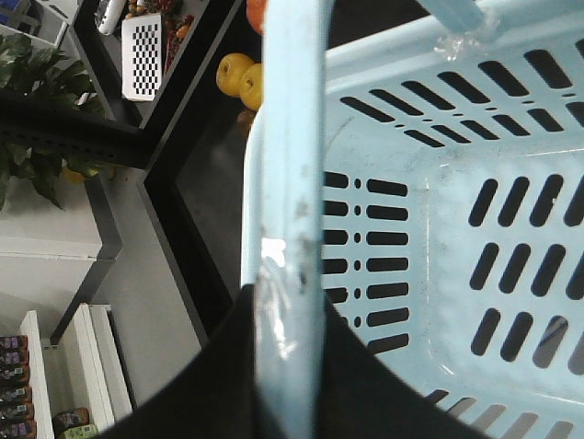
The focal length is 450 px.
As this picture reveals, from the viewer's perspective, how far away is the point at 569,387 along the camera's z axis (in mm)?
259

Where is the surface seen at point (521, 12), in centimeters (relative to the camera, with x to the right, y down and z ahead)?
(7.6, -6.9, 15.1)

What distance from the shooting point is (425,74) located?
0.631 ft

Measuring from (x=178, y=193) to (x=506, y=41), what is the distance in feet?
2.94

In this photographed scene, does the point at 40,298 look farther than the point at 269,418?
Yes

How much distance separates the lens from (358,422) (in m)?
0.06

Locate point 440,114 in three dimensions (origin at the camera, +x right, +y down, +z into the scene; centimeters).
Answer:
(7.9, -5.6, 24.2)

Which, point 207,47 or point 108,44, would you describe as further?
point 108,44

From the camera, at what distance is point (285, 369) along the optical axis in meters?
0.08

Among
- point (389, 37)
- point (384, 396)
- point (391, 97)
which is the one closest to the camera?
point (384, 396)

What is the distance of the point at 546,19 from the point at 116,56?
1368mm

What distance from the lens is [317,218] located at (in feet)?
0.27

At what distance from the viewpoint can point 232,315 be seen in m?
0.10

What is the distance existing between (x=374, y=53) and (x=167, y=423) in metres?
0.17

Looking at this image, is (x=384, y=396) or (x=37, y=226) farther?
(x=37, y=226)

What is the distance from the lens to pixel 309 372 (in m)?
0.08

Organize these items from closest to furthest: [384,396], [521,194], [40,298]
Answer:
[384,396]
[521,194]
[40,298]

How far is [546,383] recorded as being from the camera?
10.50 inches

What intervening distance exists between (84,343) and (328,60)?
2367mm

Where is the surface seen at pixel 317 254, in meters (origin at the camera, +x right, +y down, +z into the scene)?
(0.005, 0.006, 0.083)

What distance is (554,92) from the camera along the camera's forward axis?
7.99 inches

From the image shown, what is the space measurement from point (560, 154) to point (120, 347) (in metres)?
2.30

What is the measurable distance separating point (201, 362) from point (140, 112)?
1195 mm
